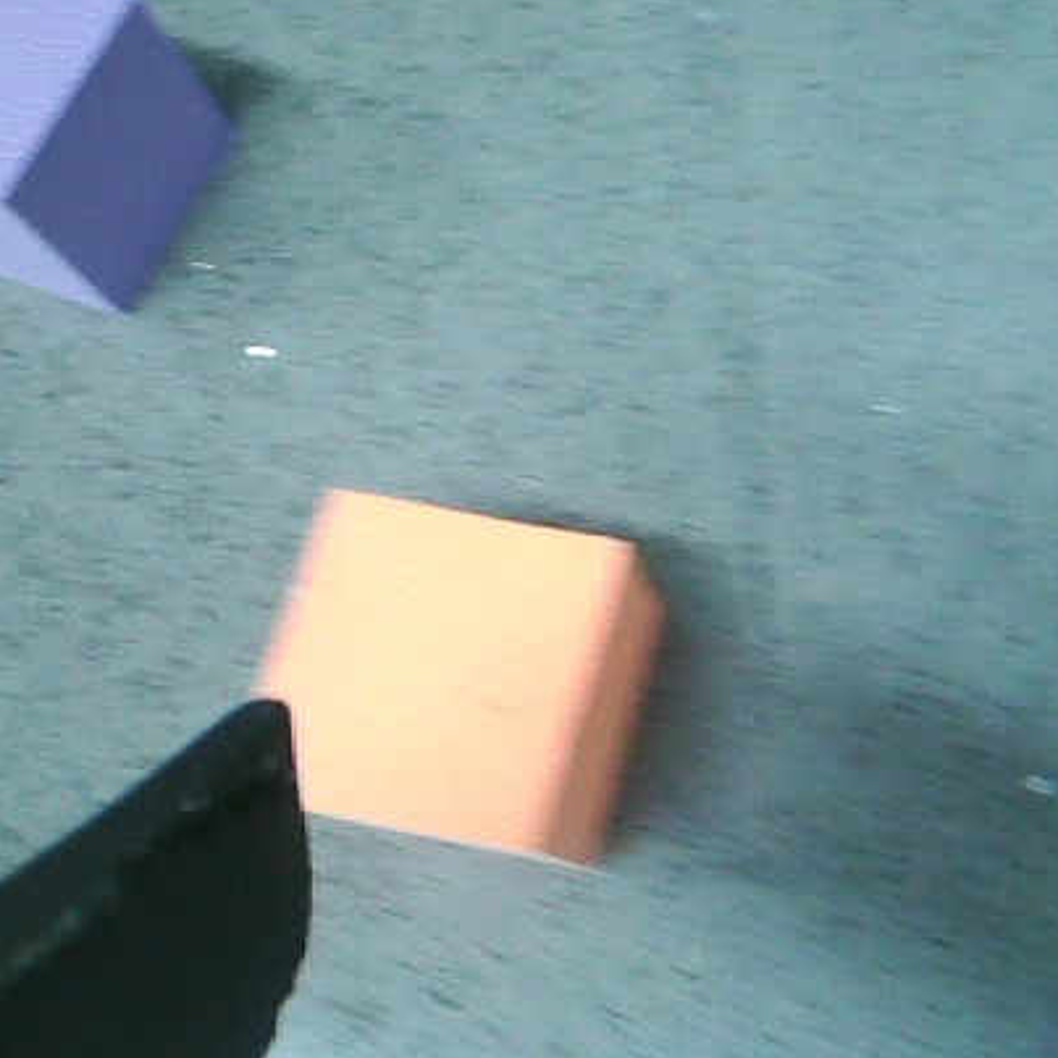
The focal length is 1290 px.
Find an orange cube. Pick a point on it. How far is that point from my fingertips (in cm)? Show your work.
Where the fingertips would meet: at (736, 778), depth ≈ 11.7 cm
Orange cube: at (463, 668), depth ≈ 23.8 cm
Forward = object depth − fingertip depth = 23.8 − 11.7 = 12.1 cm
Right of the fingertips ≈ -4.7 cm
Down from the fingertips ≈ 1.3 cm
Distance = √(forward² + right² + down²) = √(12.1² + (-4.7)² + 1.3²) = 13.0 cm
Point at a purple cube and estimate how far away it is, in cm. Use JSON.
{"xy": [45, 116], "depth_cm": 28.6}
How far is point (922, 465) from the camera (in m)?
0.311
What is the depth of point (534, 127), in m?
0.351
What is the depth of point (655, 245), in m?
0.337
